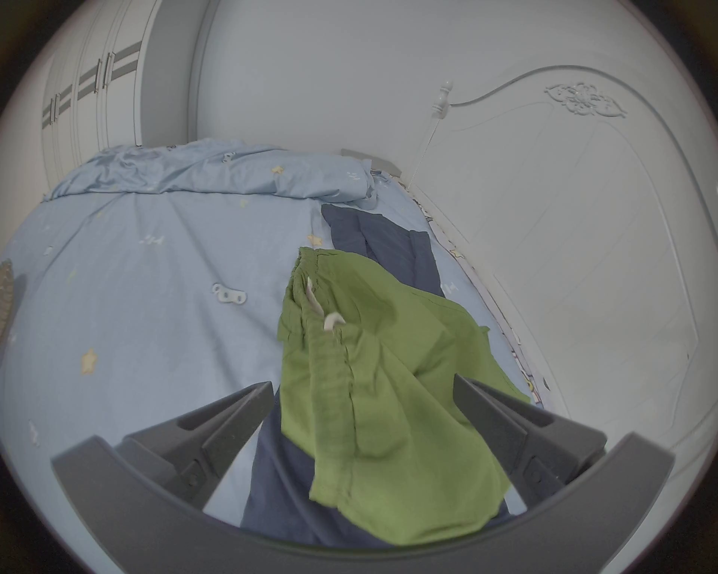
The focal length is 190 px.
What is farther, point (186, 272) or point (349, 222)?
point (349, 222)

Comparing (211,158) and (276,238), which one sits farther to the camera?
(211,158)

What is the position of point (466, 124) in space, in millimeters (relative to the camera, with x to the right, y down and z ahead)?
(390, -585, 508)

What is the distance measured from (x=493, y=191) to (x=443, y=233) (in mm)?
204

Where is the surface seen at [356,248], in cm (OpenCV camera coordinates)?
(-0.2, -7.7, 38.0)

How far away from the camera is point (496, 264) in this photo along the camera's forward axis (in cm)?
43.1

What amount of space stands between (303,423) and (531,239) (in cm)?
52.8

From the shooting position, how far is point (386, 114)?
41.89 inches

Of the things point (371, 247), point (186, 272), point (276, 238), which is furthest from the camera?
point (371, 247)

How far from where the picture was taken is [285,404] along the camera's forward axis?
0.160 m

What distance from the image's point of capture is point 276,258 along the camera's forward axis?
31.4cm

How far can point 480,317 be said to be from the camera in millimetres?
369

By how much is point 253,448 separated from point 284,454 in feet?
0.106

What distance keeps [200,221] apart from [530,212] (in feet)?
2.367

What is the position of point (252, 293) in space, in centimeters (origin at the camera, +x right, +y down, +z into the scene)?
(-14.9, 0.9, 25.4)

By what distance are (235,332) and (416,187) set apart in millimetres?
924

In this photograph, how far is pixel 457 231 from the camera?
1.902ft

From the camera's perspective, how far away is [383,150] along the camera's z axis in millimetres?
1260

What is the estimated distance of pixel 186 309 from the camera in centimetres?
20.3

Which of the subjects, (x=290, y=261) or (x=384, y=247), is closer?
(x=290, y=261)

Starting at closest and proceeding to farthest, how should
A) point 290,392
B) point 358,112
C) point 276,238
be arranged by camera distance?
point 290,392 → point 276,238 → point 358,112

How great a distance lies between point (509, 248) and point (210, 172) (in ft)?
2.623

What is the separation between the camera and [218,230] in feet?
1.041
